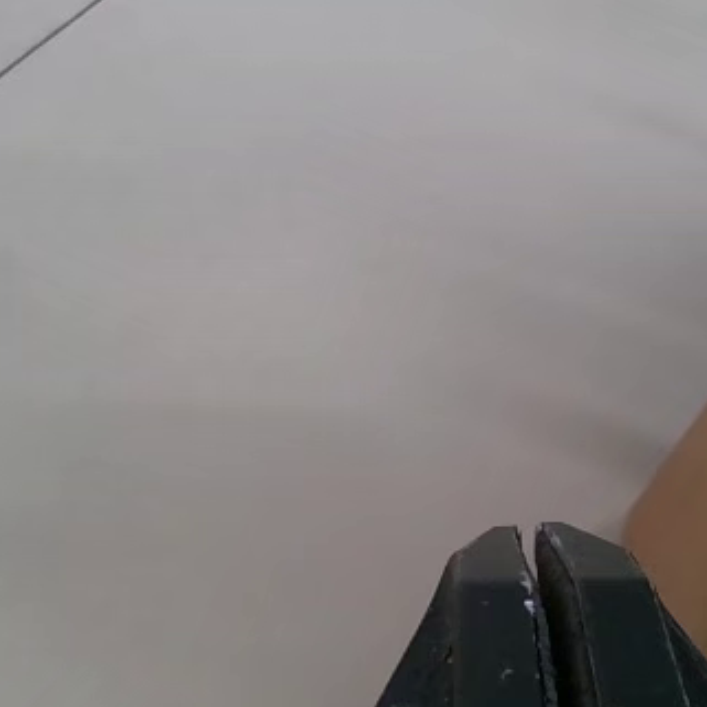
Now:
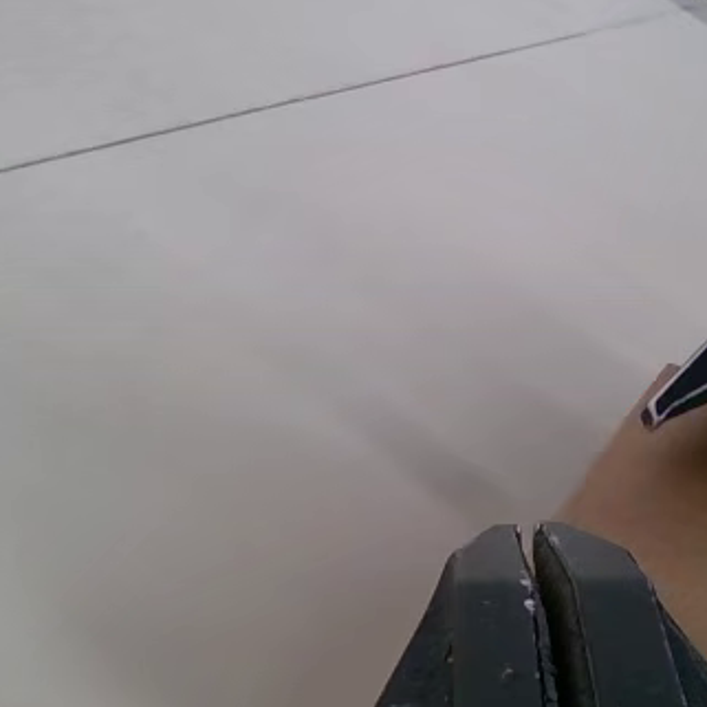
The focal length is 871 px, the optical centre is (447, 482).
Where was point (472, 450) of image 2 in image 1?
[492, 396]
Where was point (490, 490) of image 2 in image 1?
[531, 438]
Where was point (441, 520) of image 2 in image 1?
[500, 498]
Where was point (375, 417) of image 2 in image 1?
[376, 396]
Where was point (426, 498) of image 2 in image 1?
[473, 477]
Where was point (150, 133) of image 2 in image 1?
out of view
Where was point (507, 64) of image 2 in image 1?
out of view
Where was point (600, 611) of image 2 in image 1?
on the gripper
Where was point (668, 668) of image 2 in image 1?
on the gripper
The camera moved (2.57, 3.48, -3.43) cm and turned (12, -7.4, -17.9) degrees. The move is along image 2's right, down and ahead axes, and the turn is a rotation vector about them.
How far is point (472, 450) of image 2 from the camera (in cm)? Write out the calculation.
Match in image 1: (492, 396)
Lens distortion: small
Without the rotation = (492, 396) rotated by (-12, 7.4, 17.9) degrees = (601, 613)
Parallax in y = 613 − 450 = 163 px
Pixels from centre = 613 − 482 = 131 px
Depth = (focal length × move down − pixels from centre × move ahead) ÷ parallax = (871 × 3.48 − 131 × (-3.43)) ÷ 163 = (3031.08 − (-449.33)) ÷ 163 = 3480.41 ÷ 163 = 21.4 cm
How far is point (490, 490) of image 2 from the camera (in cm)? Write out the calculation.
Match in image 1: (531, 438)
Lens distortion: small
Without the rotation = (531, 438) rotated by (-12, 7.4, 17.9) degrees = (628, 667)
Parallax in y = 667 − 490 = 177 px
Pixels from centre = 667 − 482 = 185 px
Depth = (focal length × move down − pixels from centre × move ahead) ÷ parallax = (871 × 3.48 − 185 × (-3.43)) ÷ 177 = (3031.08 − (-634.55)) ÷ 177 = 3665.63 ÷ 177 = 20.7 cm
